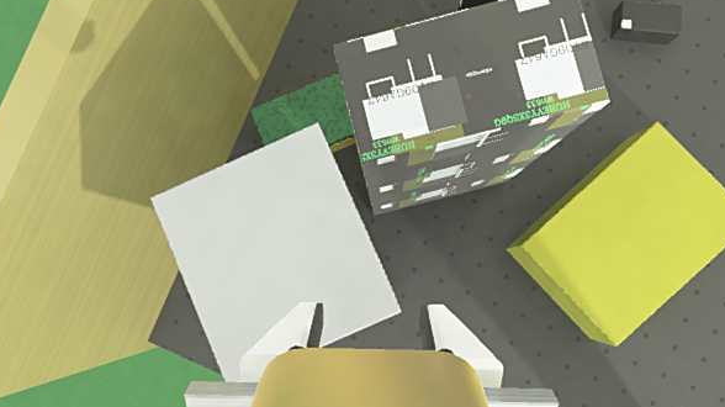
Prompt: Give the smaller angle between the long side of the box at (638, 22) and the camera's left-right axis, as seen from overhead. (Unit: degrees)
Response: 7

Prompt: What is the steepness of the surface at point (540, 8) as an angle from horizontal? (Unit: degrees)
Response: 0

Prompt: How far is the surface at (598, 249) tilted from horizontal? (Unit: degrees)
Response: 0

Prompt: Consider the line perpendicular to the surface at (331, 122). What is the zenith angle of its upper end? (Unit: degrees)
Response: 0

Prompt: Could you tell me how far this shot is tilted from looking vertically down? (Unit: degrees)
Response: 10

